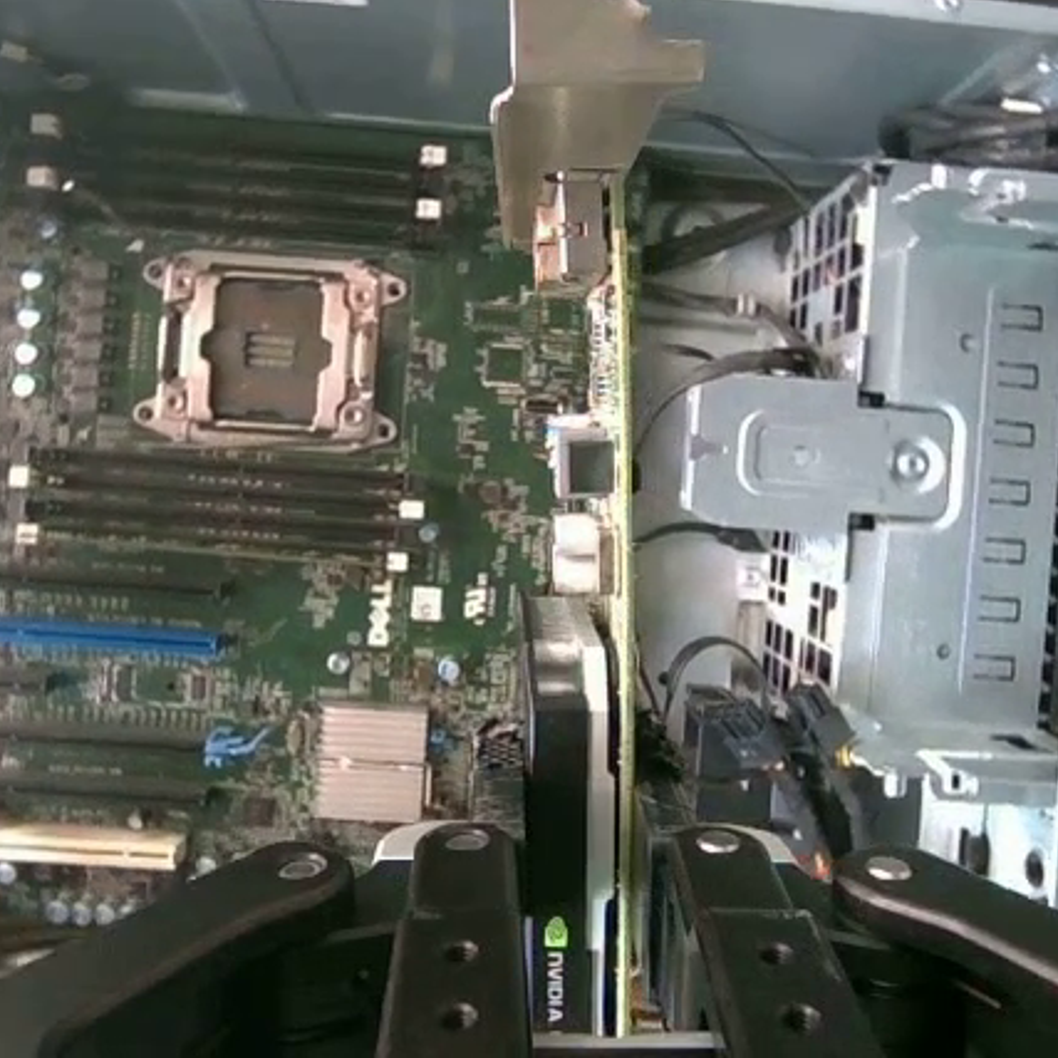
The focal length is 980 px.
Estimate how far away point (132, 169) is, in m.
0.378
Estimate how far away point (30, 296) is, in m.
0.379
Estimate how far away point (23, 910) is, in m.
0.380
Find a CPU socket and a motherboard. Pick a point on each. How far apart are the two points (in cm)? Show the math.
CPU socket: pixel (266, 338), depth ≈ 38.2 cm
Motherboard: pixel (231, 375), depth ≈ 38.1 cm
Difference across the image ≈ 2.0 cm
Depth difference = 38.2 - 38.1 = 0.1 cm
Total distance = sqrt(difference across the image^2 + depth difference^2) = sqrt(2.0^2 + 0.1^2) = 2.0 cm
